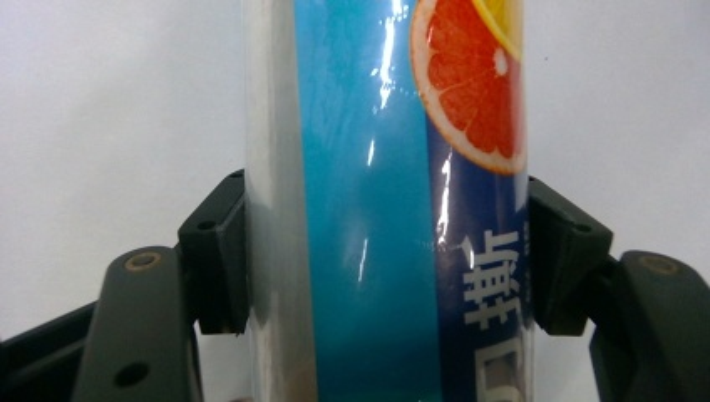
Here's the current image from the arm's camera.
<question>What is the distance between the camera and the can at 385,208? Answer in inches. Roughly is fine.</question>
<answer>2</answer>
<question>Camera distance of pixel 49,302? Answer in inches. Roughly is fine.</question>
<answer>4</answer>
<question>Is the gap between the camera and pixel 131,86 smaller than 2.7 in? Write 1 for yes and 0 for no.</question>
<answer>0</answer>
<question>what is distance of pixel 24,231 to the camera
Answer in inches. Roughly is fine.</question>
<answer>4</answer>
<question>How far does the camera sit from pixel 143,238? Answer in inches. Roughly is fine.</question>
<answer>5</answer>
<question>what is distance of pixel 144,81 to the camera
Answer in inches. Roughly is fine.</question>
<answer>5</answer>
